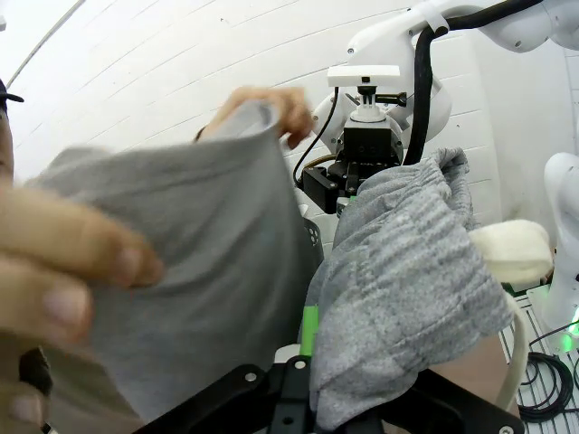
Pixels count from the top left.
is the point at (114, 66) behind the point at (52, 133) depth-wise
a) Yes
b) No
b
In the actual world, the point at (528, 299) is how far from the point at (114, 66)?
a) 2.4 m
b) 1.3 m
a
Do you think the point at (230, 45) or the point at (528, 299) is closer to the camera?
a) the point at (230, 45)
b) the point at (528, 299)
b
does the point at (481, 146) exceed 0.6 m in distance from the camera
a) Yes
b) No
a
